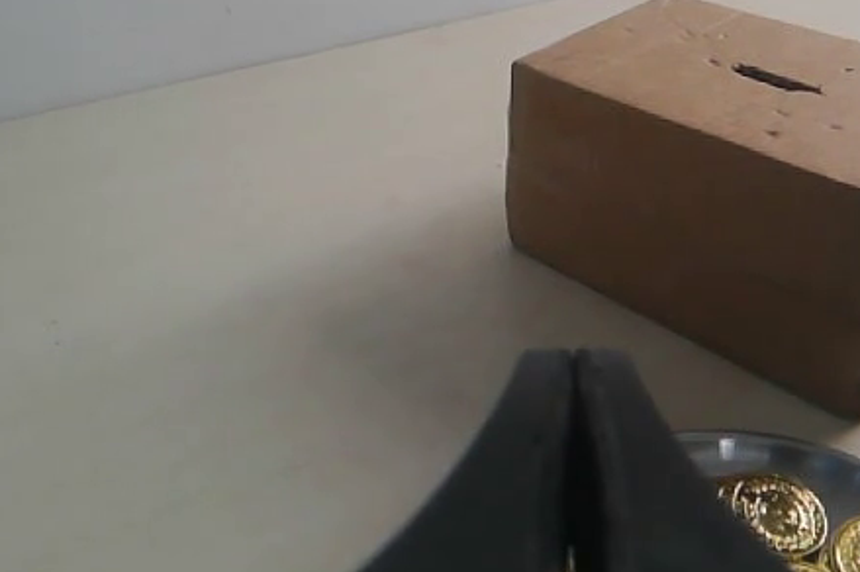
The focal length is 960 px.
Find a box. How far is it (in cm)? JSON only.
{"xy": [782, 189], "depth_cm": 37.1}
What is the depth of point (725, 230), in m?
0.398
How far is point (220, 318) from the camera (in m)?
0.447
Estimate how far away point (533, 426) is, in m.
0.095
